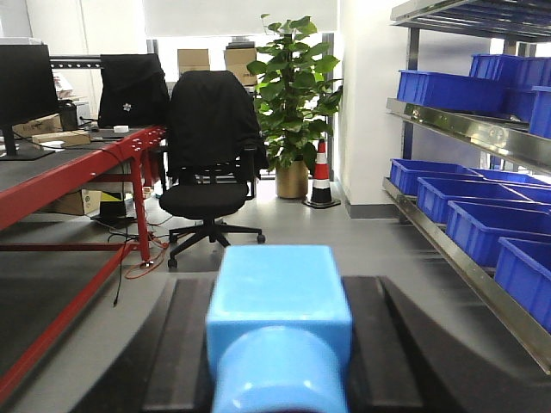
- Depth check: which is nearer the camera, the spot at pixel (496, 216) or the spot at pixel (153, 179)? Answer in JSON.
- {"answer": "spot at pixel (496, 216)"}
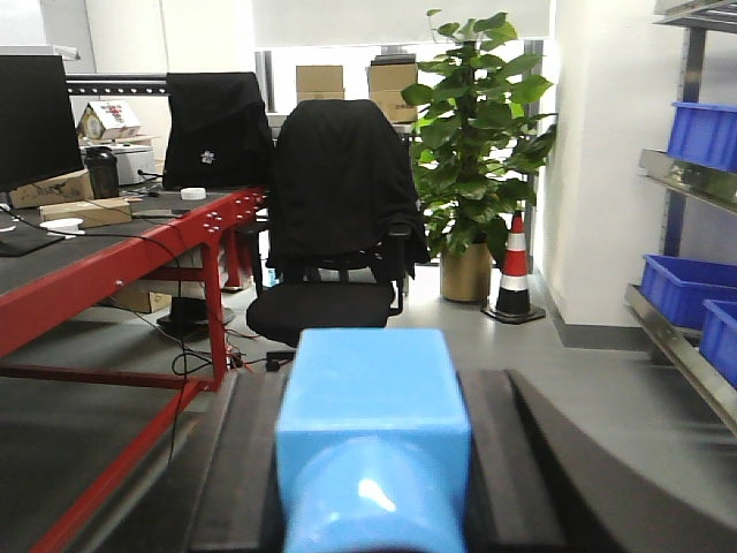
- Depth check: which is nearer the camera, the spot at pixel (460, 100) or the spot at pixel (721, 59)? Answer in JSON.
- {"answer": "spot at pixel (721, 59)"}
